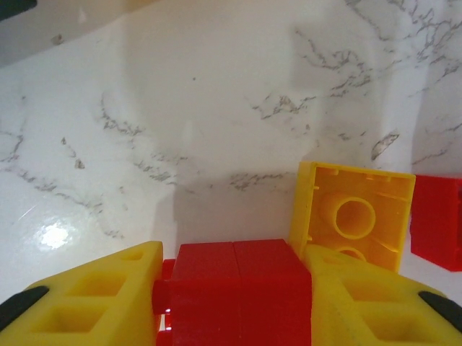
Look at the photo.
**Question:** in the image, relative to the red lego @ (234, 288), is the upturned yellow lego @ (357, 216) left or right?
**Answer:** right

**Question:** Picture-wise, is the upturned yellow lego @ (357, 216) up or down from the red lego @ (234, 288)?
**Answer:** up

